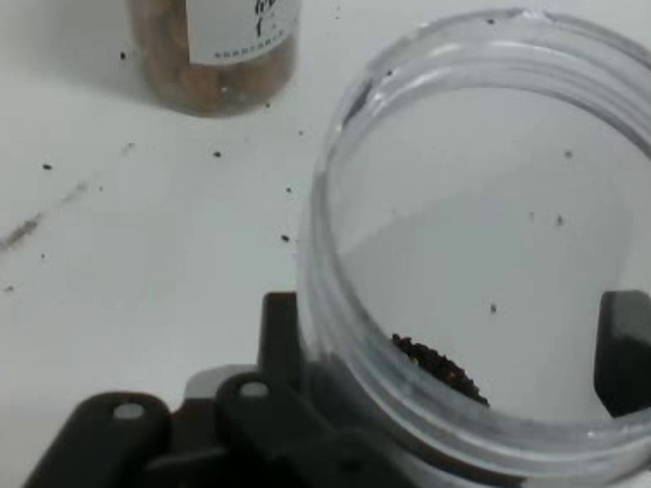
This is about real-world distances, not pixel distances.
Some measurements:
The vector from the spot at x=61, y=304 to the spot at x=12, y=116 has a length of 8.2 centimeters.
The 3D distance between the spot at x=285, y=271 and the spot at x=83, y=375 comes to 7.5 centimeters.
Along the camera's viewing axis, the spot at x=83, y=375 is 33.2 centimeters out.
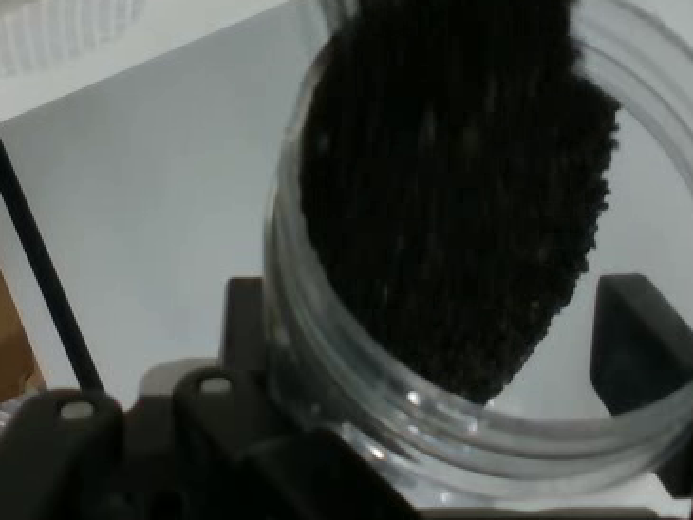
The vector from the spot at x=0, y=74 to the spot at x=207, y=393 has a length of 27.4 centimeters.
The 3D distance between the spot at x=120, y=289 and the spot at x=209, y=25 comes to 42.1 centimeters.
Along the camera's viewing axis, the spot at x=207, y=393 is 14.2 centimeters out.
